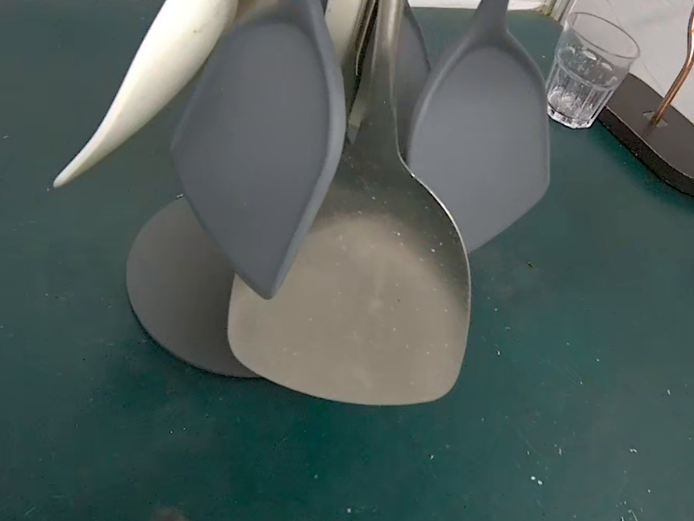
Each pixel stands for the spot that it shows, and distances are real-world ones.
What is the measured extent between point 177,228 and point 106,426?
0.385 ft

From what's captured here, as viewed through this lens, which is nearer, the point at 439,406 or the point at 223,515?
the point at 223,515

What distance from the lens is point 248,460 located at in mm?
277

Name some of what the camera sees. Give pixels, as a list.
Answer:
- steel turner [357,289]
- white spoon [190,21]

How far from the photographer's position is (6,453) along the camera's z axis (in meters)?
0.265

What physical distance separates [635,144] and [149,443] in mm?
509

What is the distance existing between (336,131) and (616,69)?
1.435ft

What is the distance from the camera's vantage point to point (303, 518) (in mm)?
264

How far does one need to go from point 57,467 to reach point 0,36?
0.318 m

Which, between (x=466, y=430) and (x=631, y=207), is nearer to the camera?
(x=466, y=430)

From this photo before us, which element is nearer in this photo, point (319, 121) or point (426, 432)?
point (319, 121)

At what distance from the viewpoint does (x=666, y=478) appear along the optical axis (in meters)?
0.305

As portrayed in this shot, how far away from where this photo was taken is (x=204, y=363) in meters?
0.302

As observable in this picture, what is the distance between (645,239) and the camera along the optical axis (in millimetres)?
450

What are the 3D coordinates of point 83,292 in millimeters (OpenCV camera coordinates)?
(-134, 14, 319)

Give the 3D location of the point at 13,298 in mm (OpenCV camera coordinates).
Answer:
(-162, 17, 311)

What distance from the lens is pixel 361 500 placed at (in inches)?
10.74

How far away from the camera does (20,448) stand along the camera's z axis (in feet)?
0.874
